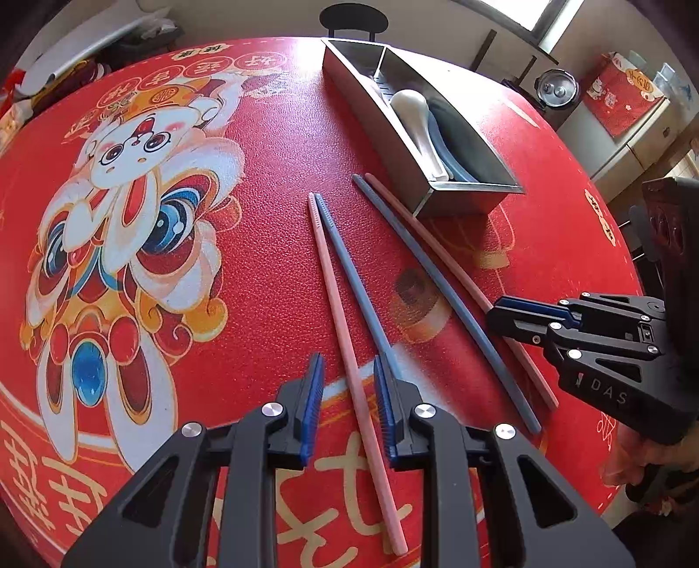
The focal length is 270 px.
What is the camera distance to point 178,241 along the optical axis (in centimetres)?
13.8

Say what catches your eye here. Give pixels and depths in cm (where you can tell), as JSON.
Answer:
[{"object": "blue-grey chopstick", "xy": [357, 281], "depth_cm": 14.8}, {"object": "chair", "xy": [353, 19]}, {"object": "pink chopstick", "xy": [339, 316], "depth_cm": 13.9}]

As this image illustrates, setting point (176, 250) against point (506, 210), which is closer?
point (176, 250)

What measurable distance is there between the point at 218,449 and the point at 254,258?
0.106m

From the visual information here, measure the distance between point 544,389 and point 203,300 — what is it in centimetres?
22.9

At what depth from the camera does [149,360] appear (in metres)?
0.111

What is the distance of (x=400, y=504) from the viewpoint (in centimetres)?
10.9

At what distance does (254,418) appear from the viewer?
0.073m

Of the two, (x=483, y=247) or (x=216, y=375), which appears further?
(x=483, y=247)

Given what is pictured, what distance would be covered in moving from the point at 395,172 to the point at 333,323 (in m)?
0.118

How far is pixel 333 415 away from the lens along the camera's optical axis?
123 mm

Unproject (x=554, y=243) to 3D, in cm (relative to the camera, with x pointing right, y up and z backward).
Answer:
(21.3, 4.9, -21.4)

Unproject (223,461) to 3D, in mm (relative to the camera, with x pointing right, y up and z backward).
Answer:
(-37, -51, -63)

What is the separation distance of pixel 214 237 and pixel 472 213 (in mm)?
188

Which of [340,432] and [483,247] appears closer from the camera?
[340,432]

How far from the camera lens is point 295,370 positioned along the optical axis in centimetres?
12.8

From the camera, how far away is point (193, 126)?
177 millimetres

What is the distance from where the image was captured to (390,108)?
0.207 meters
